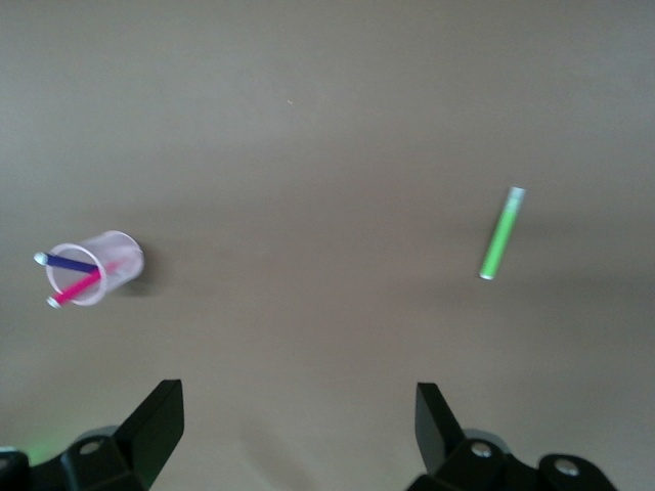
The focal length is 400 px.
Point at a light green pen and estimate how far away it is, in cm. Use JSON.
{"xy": [515, 198], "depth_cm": 52.6}
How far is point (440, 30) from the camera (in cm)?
49.6
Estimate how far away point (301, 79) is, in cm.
53.6
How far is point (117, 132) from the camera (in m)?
0.596
